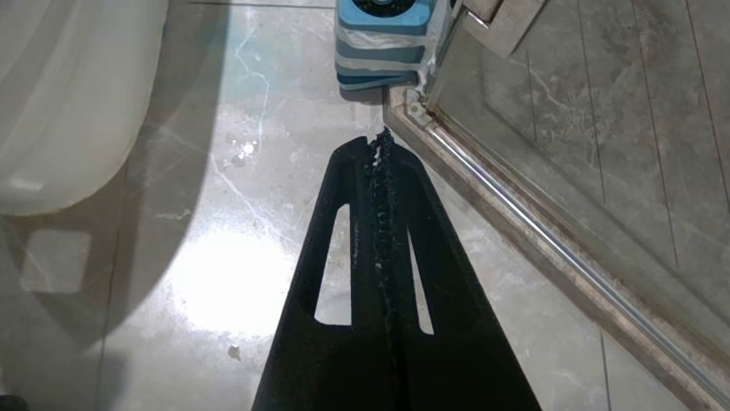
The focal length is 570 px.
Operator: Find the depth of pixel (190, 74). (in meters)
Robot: 0.74 m
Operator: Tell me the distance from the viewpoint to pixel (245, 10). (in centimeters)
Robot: 78 cm
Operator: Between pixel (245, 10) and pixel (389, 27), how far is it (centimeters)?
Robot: 27 cm
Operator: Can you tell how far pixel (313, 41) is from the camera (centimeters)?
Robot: 77 cm
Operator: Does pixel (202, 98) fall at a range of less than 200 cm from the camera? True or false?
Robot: true
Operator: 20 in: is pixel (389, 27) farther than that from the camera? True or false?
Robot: true
